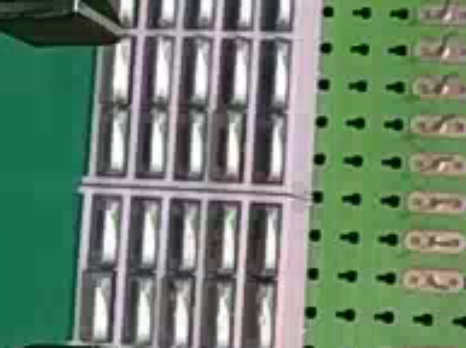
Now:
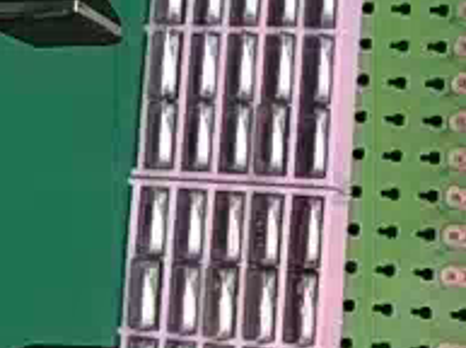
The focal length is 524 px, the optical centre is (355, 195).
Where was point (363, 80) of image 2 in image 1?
[323, 85]
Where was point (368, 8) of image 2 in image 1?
[328, 12]
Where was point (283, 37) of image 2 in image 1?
[239, 41]
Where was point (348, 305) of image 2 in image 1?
[311, 312]
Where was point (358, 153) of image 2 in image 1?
[319, 158]
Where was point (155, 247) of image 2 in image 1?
[108, 257]
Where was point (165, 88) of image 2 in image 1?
[117, 93]
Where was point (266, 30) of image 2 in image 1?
[222, 34]
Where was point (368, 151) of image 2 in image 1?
[329, 156]
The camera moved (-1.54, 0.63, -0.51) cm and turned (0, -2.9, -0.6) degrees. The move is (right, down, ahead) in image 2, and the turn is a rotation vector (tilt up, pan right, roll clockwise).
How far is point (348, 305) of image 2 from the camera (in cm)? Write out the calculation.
In image 1: (311, 312)
Lens distortion: small
With the camera's turn undone = (311, 312) rotated by (0, 2.9, 0.6) degrees = (336, 311)
Shift in x = 336 - 348 = -12 px
Pixels from centre = 336 - 355 = -19 px
Depth = (focal length × move right - pixels from centre × move ahead) / shift = (524 × (-1.54) - (-19) × (-0.51)) / (-12) = (-806.96 - 9.69) / (-12) = -816.65 / (-12) = 68.1 cm
